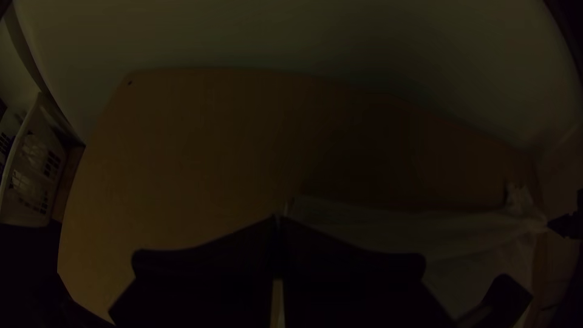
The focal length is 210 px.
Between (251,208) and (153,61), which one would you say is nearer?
(251,208)

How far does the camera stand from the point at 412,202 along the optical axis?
0.644 ft

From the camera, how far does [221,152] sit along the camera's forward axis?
0.668 ft

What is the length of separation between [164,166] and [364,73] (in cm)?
28.9

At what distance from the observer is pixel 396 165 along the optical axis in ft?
0.708

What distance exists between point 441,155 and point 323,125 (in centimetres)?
18.3

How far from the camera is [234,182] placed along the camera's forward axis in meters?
0.191

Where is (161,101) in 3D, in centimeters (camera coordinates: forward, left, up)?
(22.9, 14.9, 8.3)

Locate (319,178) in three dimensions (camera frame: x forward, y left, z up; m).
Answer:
(0.200, -0.039, -0.012)

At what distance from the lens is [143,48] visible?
227 millimetres

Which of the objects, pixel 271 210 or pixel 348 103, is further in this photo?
pixel 348 103

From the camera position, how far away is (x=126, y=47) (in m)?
0.217

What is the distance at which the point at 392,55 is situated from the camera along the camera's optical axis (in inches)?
9.17

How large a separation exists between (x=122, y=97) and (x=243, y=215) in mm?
248

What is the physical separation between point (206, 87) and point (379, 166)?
22.8cm

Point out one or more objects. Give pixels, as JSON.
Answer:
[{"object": "t-shirt", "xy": [388, 231]}]

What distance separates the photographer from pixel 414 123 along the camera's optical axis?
0.251 m
